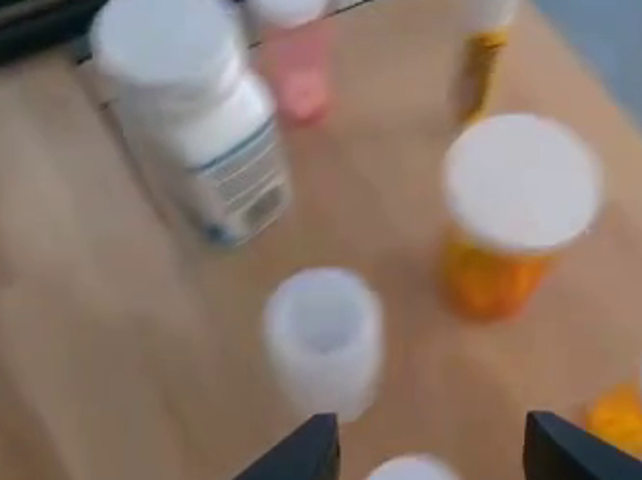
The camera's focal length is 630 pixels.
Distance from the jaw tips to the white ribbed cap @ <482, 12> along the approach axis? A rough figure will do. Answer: About 13 cm along the axis.
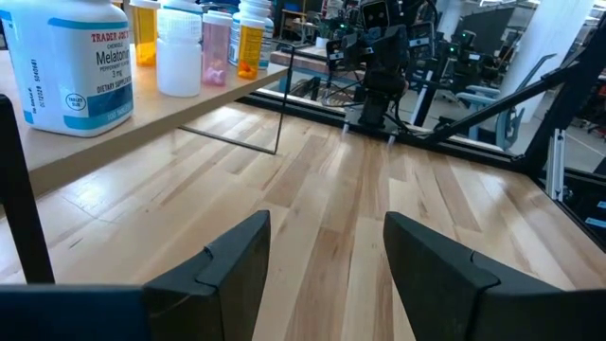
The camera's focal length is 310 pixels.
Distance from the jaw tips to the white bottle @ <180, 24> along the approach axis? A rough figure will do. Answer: About 15 cm along the axis.
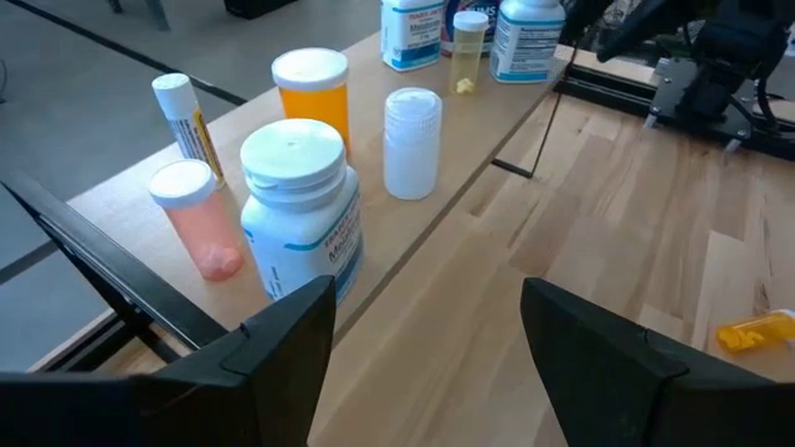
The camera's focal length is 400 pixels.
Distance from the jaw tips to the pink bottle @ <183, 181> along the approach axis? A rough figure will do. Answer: About 7 cm along the axis.
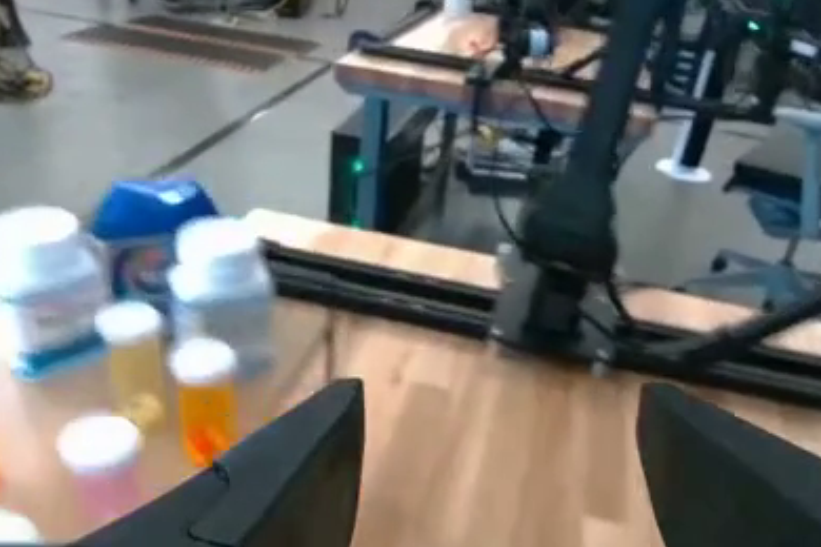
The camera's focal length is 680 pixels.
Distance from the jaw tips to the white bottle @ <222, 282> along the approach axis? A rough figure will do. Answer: About 24 cm along the axis.
